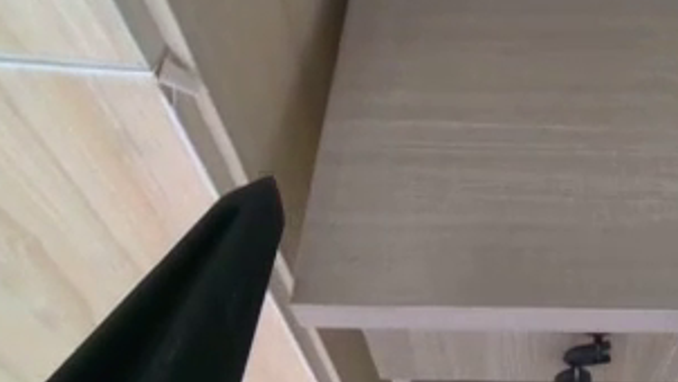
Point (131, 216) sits 48.9 cm from the camera.
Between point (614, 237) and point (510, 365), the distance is 12.3 cm.
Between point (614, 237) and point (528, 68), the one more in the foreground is point (614, 237).
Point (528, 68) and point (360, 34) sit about 11.9 cm from each other.
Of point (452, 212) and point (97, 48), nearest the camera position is point (97, 48).
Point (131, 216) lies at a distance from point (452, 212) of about 19.9 cm.
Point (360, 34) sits 52.8 cm from the camera.
